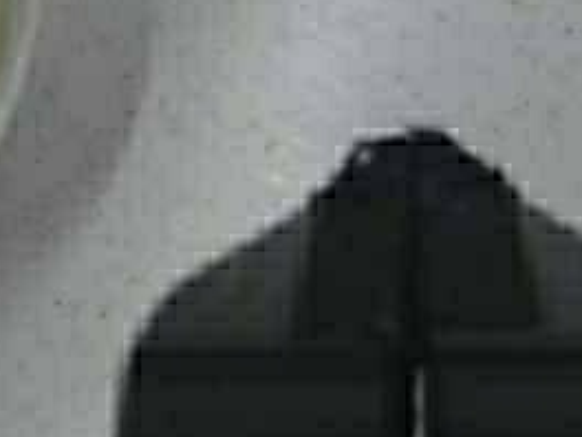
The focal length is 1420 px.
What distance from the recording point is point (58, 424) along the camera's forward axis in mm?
374

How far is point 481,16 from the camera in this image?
353 mm

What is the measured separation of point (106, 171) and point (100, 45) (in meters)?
0.034

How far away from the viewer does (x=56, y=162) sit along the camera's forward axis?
37.9cm

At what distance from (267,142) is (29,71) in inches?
2.71

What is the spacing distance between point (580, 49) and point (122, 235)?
126 millimetres

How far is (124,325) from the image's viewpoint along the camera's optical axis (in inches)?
14.61

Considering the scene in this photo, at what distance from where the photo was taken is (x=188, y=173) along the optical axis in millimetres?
370

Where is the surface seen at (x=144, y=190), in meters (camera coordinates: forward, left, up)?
(0.372, 0.037, 0.007)

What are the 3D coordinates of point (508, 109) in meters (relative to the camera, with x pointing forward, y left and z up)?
(0.349, -0.054, 0.027)

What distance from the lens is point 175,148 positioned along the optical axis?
0.371 metres

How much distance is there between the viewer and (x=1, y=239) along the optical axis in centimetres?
38.2

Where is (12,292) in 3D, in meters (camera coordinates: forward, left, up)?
(0.380, 0.071, -0.019)

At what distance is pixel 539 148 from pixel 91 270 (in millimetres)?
119

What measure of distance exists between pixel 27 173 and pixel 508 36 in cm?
13.1

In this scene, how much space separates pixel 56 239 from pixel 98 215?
1.3 centimetres

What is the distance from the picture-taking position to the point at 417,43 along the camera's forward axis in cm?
35.6

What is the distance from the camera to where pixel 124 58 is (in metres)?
0.377
